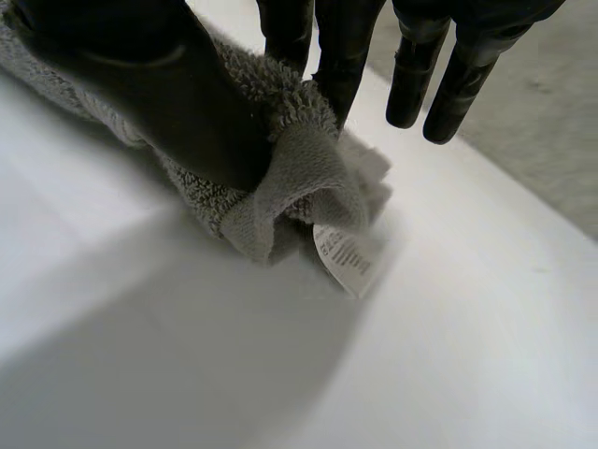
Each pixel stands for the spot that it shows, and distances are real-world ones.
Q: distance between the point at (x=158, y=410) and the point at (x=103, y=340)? 5.3 cm.
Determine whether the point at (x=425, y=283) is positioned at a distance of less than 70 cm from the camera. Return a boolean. True
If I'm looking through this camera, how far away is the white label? 32.6 cm.
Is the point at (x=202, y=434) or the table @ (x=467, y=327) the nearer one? The point at (x=202, y=434).
